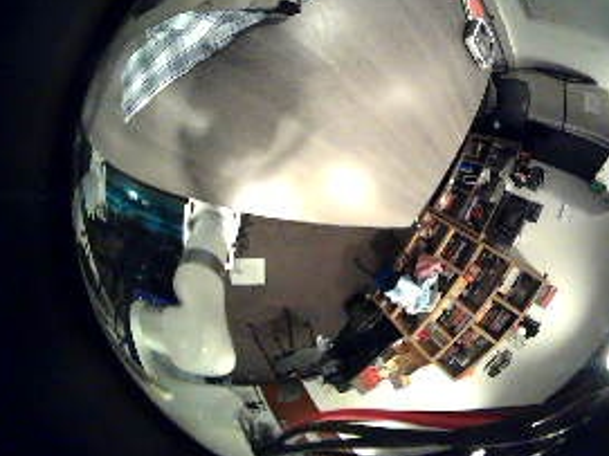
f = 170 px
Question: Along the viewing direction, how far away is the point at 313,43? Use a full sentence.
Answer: Along the camera's viewing axis, the point at 313,43 is 0.188 meters out.

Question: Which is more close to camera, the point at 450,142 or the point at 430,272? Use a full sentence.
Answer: Checking the point at 450,142 against the point at 430,272, the one with less depth is the point at 450,142.

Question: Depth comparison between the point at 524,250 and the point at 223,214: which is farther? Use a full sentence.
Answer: Between the point at 524,250 and the point at 223,214, the more distant from the lens is the point at 524,250.

